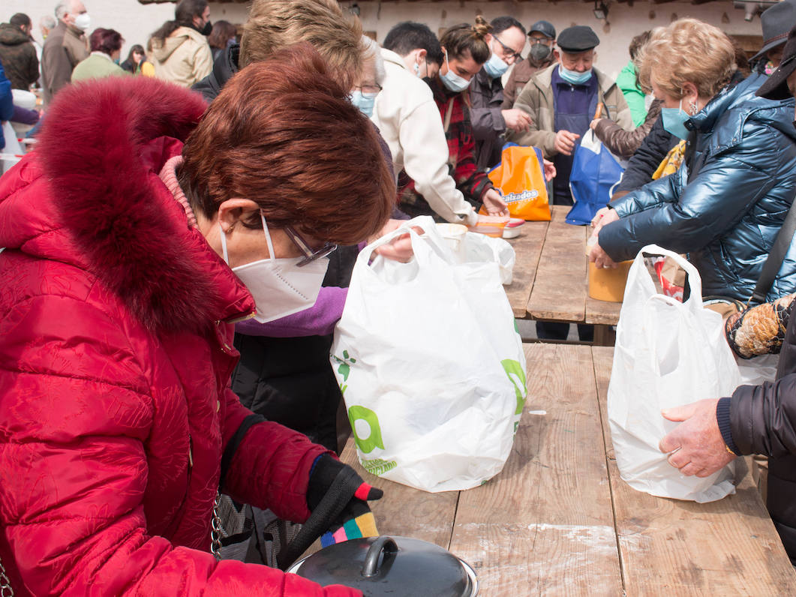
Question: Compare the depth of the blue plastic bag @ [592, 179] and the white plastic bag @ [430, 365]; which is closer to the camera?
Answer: white plastic bag

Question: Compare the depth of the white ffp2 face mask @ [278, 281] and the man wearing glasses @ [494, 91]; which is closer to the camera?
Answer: white ffp2 face mask

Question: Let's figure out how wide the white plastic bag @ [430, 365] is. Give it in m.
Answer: 0.313

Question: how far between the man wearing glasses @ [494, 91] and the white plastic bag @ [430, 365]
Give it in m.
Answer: 2.760

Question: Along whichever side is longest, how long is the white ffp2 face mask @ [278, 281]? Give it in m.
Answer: 0.151

